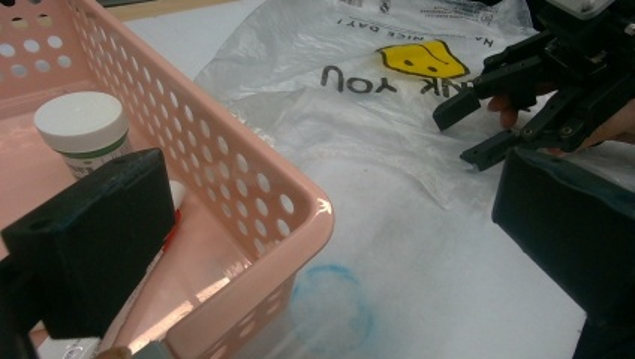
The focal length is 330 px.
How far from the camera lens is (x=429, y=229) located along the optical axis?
0.716 ft

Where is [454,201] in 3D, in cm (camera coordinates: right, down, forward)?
(10.2, 1.6, 23.9)

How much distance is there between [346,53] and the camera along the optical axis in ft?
1.200

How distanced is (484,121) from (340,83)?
0.470 feet

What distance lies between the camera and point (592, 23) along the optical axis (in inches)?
7.76

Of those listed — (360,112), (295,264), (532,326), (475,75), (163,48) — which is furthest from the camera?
(475,75)

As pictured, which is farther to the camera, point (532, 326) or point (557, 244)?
point (532, 326)

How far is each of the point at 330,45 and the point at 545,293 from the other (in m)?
0.311

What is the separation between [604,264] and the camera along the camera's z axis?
2.24 inches

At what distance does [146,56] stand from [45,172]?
11.1 centimetres

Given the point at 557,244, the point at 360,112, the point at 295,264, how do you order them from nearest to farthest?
1. the point at 557,244
2. the point at 295,264
3. the point at 360,112

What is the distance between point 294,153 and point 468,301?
0.501 feet

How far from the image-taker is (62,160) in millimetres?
216

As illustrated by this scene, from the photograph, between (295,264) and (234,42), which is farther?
(234,42)

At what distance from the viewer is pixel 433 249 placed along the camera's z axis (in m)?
0.208

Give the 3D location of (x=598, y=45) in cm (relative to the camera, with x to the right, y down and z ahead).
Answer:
(18.1, -8.6, 20.7)

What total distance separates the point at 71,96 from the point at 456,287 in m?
0.246

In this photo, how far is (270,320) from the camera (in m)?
0.159

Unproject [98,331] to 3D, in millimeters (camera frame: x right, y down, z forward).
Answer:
(-41, 28, 60)

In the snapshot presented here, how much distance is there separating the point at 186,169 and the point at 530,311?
8.76 inches

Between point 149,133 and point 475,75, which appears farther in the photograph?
point 475,75

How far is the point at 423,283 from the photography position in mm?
190

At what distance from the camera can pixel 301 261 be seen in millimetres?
100
